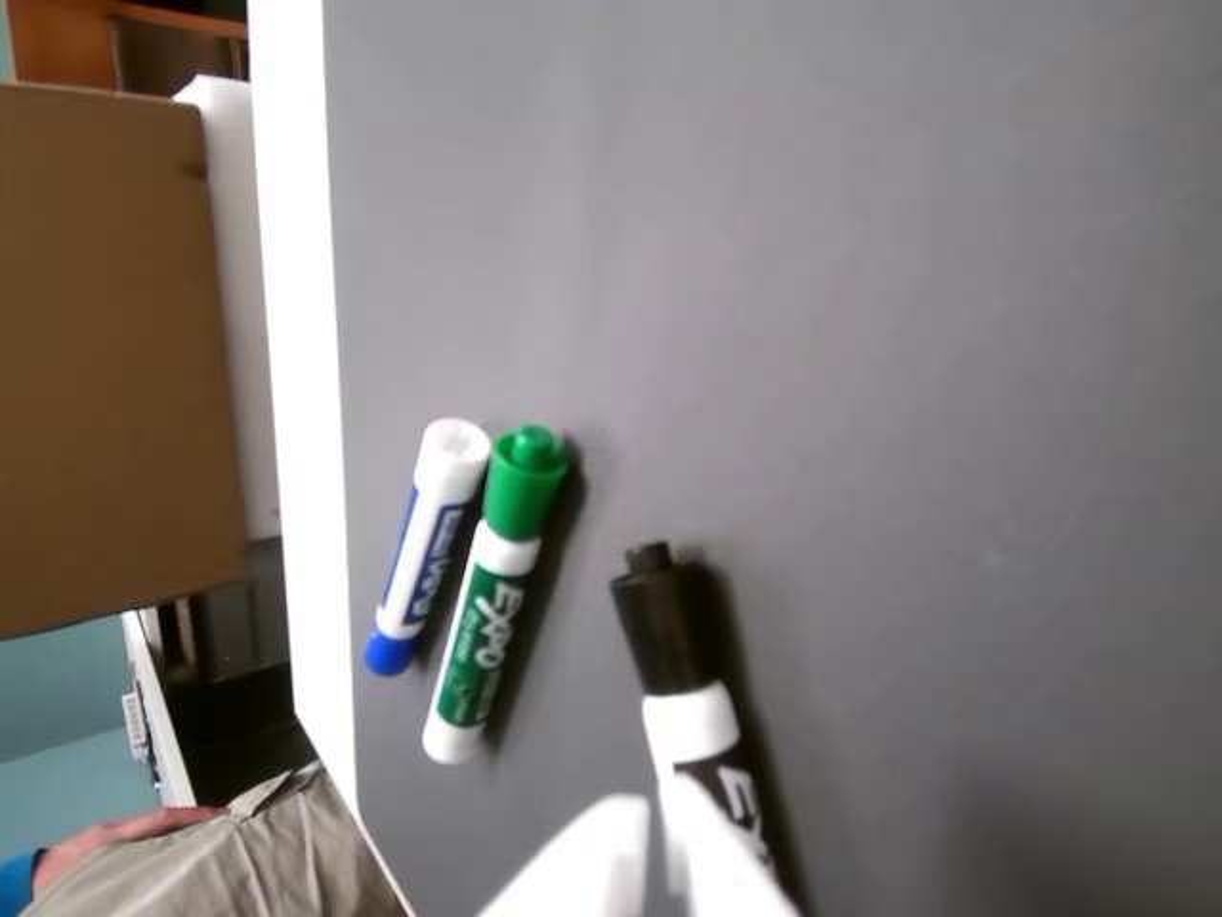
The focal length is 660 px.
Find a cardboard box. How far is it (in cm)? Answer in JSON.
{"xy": [105, 363], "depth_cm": 54.4}
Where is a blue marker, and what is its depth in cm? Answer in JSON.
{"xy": [426, 545], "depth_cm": 20.2}
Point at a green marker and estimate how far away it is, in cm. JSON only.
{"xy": [499, 591], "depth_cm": 16.9}
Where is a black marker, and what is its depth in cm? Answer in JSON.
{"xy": [680, 660], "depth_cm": 11.8}
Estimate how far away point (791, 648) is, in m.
0.115
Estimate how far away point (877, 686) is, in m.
0.104
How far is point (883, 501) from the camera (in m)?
0.098
